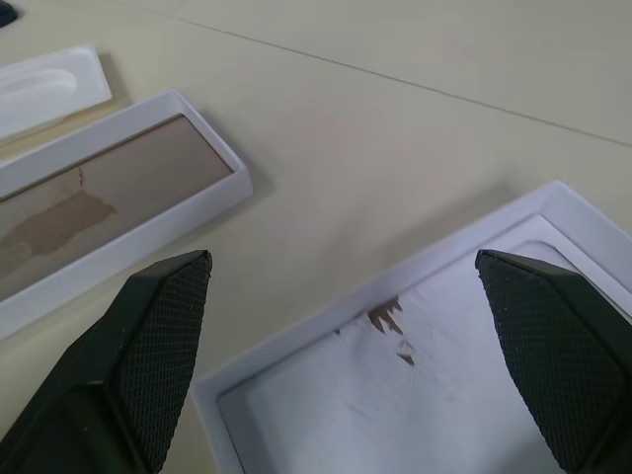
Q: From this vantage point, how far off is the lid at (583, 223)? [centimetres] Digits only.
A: 15.9
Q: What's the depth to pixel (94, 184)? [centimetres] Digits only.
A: 21.9
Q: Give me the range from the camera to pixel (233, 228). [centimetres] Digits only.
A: 18.7
